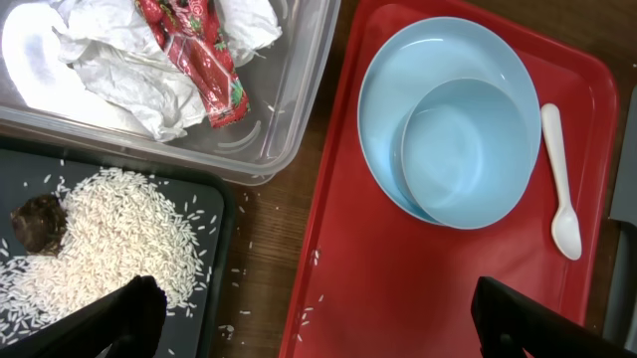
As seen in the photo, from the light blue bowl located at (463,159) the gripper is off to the left.
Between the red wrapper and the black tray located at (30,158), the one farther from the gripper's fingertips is the black tray.
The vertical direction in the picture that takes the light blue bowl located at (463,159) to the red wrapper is up.
